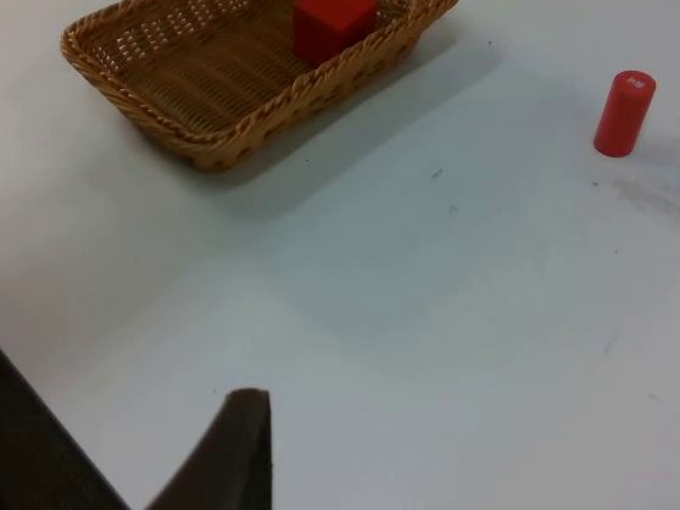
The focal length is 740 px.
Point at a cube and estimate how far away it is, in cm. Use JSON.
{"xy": [333, 17], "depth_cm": 58.5}
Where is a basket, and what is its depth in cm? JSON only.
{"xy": [133, 95], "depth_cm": 53.4}
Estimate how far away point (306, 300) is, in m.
0.49
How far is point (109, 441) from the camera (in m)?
0.43
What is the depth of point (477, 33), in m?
0.68
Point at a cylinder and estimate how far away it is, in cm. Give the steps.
Pixel: (625, 112)
Edges: (608, 156), (639, 70)
Apparent span = sqrt((639 - 608)**2 + (156 - 70)**2) = 91 px
Physical span ~ 6.6 cm
Distance from the camera = focal length * physical span / apparent span = 740 * 6.6 / 91 = 53.7 cm
